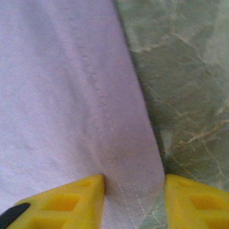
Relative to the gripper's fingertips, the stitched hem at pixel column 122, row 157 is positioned 0.6 cm left, 1.6 cm up and 0.1 cm forward.
